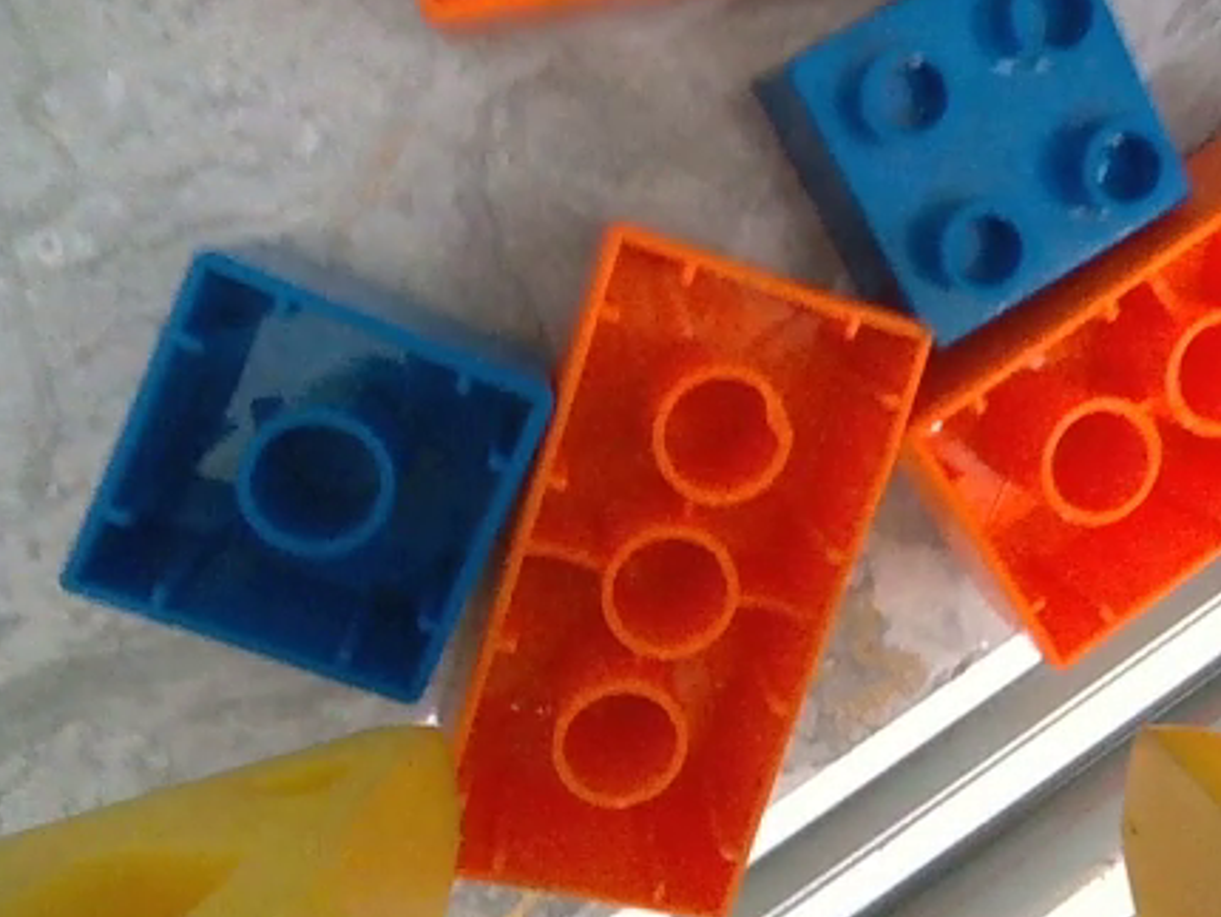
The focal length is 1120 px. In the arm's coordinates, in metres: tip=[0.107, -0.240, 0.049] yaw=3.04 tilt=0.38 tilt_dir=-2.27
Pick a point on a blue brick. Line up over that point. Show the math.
Blue brick: at (972, 134)
Where the gripper would land: (748, 694)
Gap right in the picture ≈ 0.022 m
Gap up in the picture ≈ 0.056 m
Picture right, in the arm's axes = (cos(yaw), sin(yaw)) = (cos(3.04), sin(3.04)) = (-0.995, 0.101)
Picture up, in the arm's axes = (-sin(yaw), cos(yaw)) = (-0.101, -0.995)
Move = gap right × picture right + gap up × picture up = 0.022 × (-0.995, 0.101) + 0.056 × (-0.101, -0.995) = (-0.028, -0.053) m
New position = tip + move = (0.107, -0.240) + (-0.028, -0.053) = (0.079, -0.293) m
Length of the move = √((-0.028)² + (-0.053)²) = 0.060 m
Lined up to begin with (within 0.02 m)? 0.060 ≥ 0.02, so no
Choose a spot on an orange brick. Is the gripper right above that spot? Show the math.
Orange brick: at (1105, 438)
Where the gripper would land: (748, 694)
Gap right in the picture ≈ 0.040 m
Gap up in the picture ≈ 0.024 m
Picture right, in the arm's axes = (cos(yaw), sin(yaw)) = (cos(3.04), sin(3.04)) = (-0.995, 0.101)
Picture up, in the arm's axes = (-sin(yaw), cos(yaw)) = (-0.101, -0.995)
Move = gap right × picture right + gap up × picture up = 0.040 × (-0.995, 0.101) + 0.024 × (-0.101, -0.995) = (-0.042, -0.020) m
New position = tip + move = (0.107, -0.240) + (-0.042, -0.020) = (0.065, -0.260) m
Length of the move = √((-0.042)² + (-0.020)²) = 0.047 m
Lined up (within 0.02 m)? 0.047 ≥ 0.02, so no
